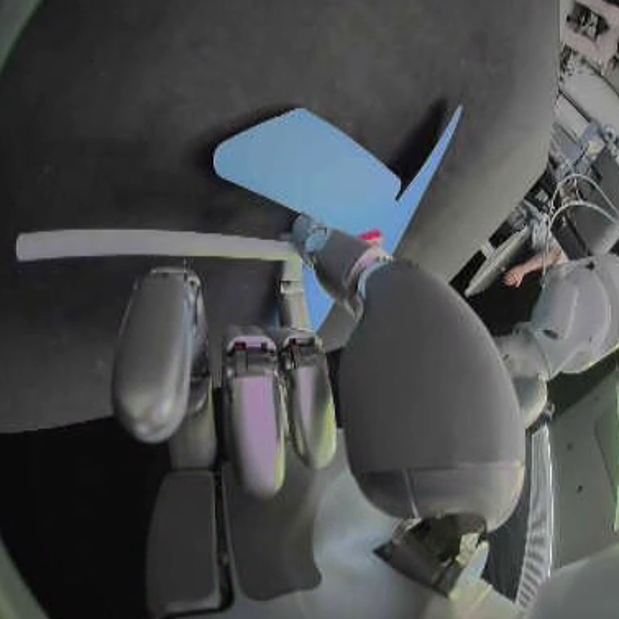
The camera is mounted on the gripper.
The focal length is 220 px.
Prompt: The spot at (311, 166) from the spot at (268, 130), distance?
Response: approx. 3.3 cm

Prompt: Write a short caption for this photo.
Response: A grey robotic hand reaches toward a blue object with flat blades on a dark surface.

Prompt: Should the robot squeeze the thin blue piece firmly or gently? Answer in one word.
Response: Gently

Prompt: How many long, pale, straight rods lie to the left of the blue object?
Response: Just one

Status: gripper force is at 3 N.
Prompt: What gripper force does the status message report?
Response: 3 N

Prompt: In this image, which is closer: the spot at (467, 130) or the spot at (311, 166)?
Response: the spot at (311, 166)

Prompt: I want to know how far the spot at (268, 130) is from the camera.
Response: approx. 10.2 cm

